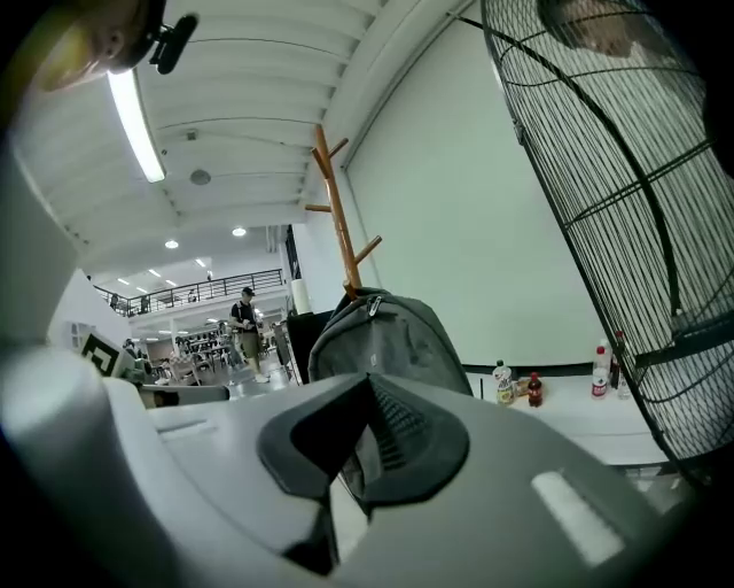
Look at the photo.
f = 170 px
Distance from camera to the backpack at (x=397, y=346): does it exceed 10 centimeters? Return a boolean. True
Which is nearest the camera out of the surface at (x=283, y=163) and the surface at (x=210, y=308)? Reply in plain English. The closer one is the surface at (x=283, y=163).
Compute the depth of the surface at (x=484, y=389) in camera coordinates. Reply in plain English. Around 78.3 centimeters.
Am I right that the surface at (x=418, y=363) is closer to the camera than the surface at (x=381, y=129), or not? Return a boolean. True
